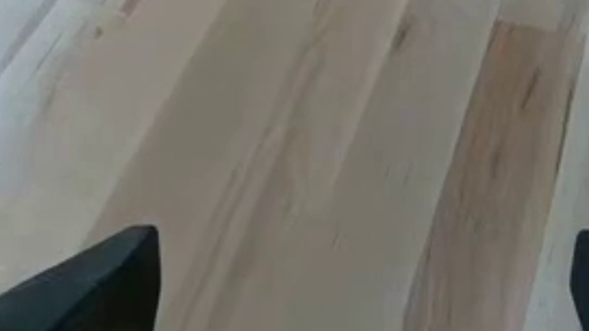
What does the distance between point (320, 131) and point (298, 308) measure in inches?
3.28

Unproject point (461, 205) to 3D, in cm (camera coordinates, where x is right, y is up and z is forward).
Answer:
(7.0, -1.7, 29.5)

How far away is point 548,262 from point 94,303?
9.18 inches

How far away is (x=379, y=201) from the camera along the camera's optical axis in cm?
30.0

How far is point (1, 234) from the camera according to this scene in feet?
1.019

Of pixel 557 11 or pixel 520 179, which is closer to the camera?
pixel 520 179

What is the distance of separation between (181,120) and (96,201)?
53 millimetres

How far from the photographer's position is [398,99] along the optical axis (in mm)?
326

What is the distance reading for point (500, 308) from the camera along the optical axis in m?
0.270

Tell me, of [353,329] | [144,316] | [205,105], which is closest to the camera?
[144,316]

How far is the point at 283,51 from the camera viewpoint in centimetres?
34.9

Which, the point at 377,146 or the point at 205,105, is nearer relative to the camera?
the point at 377,146

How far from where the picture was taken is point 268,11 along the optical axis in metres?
0.363

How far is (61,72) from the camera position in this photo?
1.166 ft

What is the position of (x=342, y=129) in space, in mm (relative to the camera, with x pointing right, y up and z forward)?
(22, 17, 321)

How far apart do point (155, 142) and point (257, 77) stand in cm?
5.8

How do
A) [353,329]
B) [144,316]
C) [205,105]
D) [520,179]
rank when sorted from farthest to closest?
[205,105], [520,179], [353,329], [144,316]

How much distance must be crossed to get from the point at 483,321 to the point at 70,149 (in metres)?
0.198

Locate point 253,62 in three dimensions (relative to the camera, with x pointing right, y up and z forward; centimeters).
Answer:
(-2.0, 5.1, 34.7)

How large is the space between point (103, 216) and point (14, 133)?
6.8 cm

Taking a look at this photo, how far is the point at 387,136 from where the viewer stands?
31.6 centimetres

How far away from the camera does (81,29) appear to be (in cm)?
37.1

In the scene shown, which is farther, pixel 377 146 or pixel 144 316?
pixel 377 146
